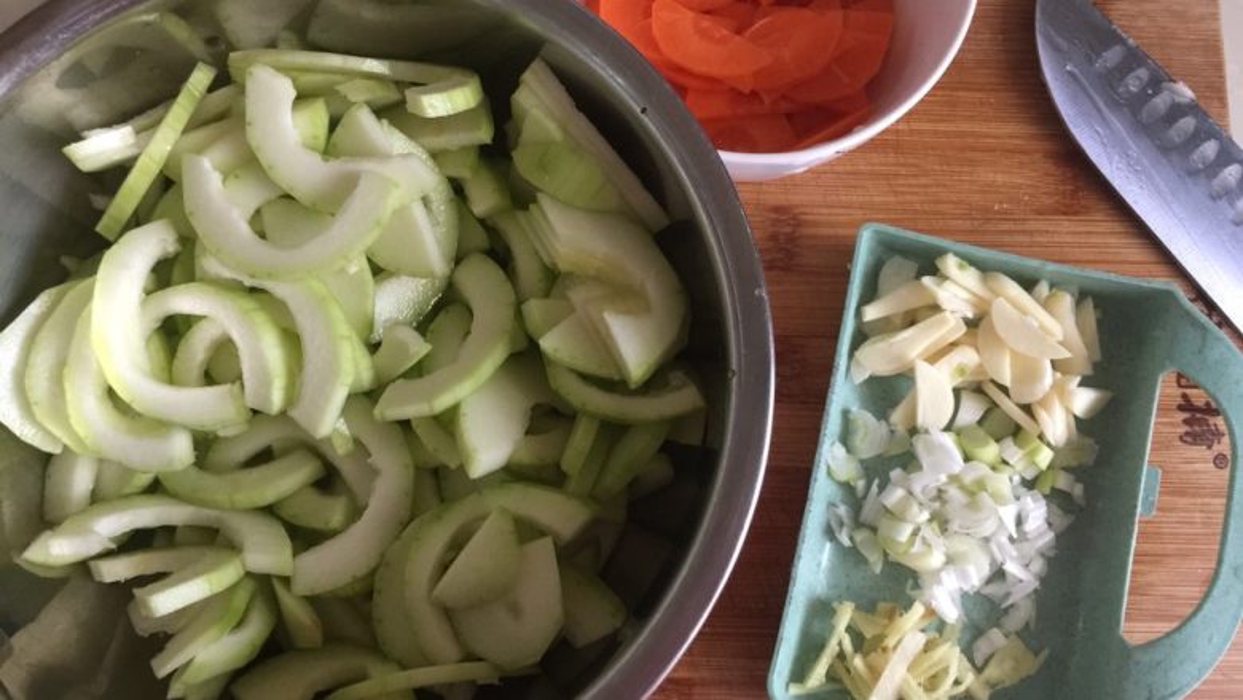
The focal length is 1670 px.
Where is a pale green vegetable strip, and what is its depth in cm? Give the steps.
Pixel: (155, 153)
Edge pixels: (104, 236), (209, 66)
Size in pixels = √((209 − 104)² + (236 − 66)²) = 200 px
Physical size ≈ 5.0 cm
Depth = focal length × physical size ÷ size in pixels = 1670 × 5.0 ÷ 200 = 41.8 cm
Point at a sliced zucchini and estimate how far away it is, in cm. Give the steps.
Pixel: (163, 512)
Edge pixels: (42, 534), (287, 534)
Size in pixels = 287 − 42 = 245 px
Physical size ≈ 6.0 cm
Depth = focal length × physical size ÷ size in pixels = 1670 × 6.0 ÷ 245 = 40.9 cm
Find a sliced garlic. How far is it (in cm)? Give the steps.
Pixel: (909, 345)
Edge pixels: (859, 364), (961, 321)
Size in pixels = √((961 − 859)² + (364 − 321)²) = 111 px
Physical size ≈ 3.1 cm
Depth = focal length × physical size ÷ size in pixels = 1670 × 3.1 ÷ 111 = 46.6 cm
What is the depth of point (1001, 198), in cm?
49.2
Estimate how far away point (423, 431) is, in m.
0.420
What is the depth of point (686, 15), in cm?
46.7
